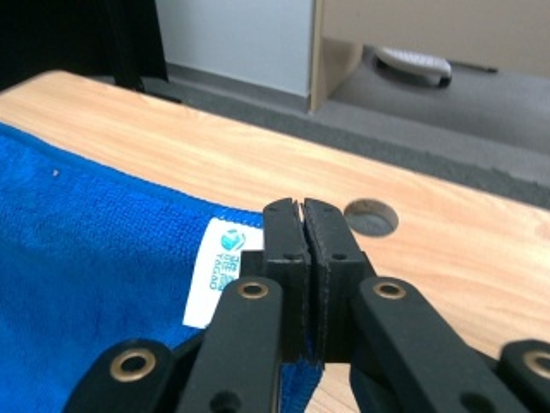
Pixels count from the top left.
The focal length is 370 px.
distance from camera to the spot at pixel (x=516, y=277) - 29.7 cm
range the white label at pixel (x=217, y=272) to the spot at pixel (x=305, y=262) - 4.0 cm
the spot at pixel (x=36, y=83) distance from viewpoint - 55.4 cm
